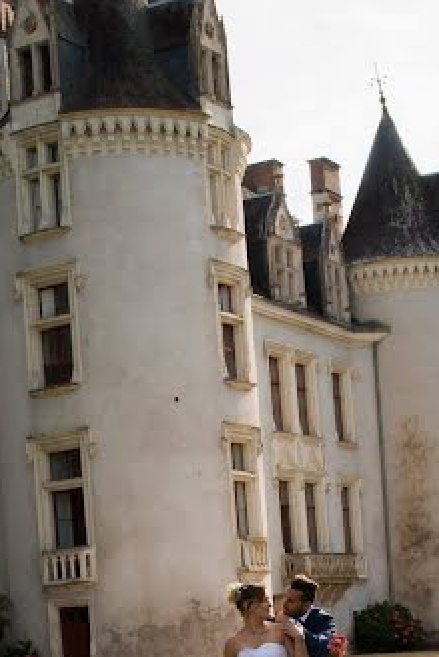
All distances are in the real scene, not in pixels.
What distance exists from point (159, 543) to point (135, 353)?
3589 millimetres

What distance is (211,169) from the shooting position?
31461mm

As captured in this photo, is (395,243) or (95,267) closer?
(95,267)

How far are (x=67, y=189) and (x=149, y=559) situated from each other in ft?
23.6

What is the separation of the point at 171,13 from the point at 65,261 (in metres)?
5.63

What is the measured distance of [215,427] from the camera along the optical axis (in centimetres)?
3017

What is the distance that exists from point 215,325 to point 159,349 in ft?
4.53

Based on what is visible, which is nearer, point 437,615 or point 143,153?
point 143,153

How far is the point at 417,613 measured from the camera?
39.5 metres

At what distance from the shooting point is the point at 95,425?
2948cm

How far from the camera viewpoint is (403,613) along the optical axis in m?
38.5

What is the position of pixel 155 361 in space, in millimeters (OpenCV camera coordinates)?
(-1206, 622, 29737)

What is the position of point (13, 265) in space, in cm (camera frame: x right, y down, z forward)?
(-403, -123, 3094)

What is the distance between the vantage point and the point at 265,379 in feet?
117

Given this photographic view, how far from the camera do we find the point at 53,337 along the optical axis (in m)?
30.5

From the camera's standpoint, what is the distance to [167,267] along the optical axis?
30169mm

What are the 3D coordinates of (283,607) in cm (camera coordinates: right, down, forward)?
(45, 197, 1107)

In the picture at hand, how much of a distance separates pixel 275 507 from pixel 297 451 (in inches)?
79.7

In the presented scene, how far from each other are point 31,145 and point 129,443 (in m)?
6.17

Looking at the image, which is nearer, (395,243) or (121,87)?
(121,87)

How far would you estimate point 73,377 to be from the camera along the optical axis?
29.7 m
